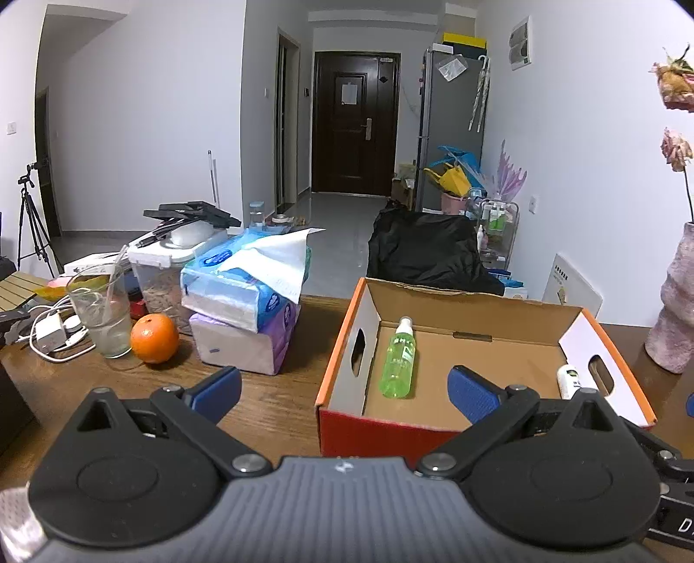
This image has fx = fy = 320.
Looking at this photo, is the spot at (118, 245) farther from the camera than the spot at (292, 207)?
No

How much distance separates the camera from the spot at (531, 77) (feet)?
4.5

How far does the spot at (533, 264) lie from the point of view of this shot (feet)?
4.9

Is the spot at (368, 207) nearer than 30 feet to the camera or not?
Yes

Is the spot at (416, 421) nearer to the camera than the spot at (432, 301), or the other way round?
spot at (416, 421)

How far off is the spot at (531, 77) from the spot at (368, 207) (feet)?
8.8

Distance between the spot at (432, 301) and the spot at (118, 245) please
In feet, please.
10.5

